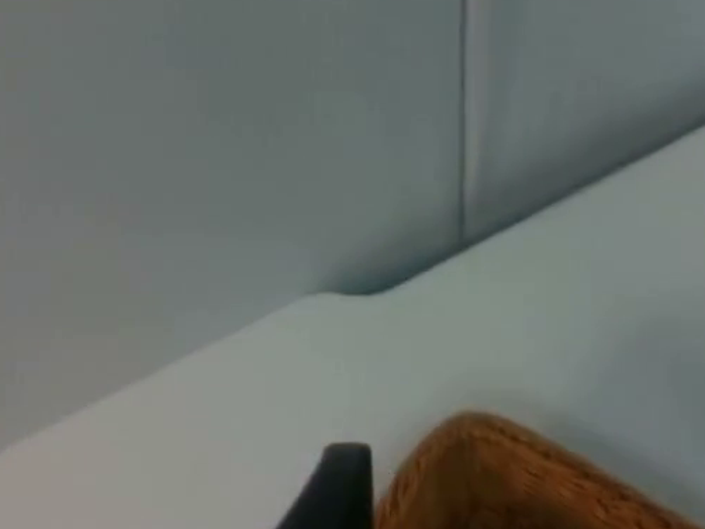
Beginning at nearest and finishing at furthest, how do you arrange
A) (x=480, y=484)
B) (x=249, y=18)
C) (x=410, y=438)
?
(x=249, y=18) < (x=480, y=484) < (x=410, y=438)

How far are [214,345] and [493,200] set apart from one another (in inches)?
9.21

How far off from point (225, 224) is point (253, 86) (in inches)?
4.00

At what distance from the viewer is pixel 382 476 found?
540 millimetres

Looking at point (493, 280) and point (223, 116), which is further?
point (493, 280)

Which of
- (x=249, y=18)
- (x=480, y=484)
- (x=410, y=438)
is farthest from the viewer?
(x=410, y=438)

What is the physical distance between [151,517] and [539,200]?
0.38m

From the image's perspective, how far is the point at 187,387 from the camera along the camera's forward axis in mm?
589

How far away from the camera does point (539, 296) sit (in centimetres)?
59.7

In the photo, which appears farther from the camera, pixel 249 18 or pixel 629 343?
pixel 629 343

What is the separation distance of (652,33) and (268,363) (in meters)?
0.35

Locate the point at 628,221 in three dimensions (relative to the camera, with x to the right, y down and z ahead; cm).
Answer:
(20.1, -3.1, 62.3)

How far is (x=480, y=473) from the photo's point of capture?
19.66 inches

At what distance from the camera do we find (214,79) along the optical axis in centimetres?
43.0

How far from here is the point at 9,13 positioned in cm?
35.4

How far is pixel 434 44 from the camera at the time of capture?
489 mm

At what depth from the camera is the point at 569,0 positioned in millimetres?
520

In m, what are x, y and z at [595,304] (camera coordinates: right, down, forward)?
(0.168, 0.028, 0.589)

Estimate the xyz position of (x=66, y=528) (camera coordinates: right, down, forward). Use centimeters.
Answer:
(-17.5, 16.2, 54.5)

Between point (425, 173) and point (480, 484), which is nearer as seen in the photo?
point (480, 484)

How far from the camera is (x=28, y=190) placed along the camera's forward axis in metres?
0.43

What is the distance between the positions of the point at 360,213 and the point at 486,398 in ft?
0.49

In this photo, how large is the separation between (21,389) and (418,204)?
0.924 feet
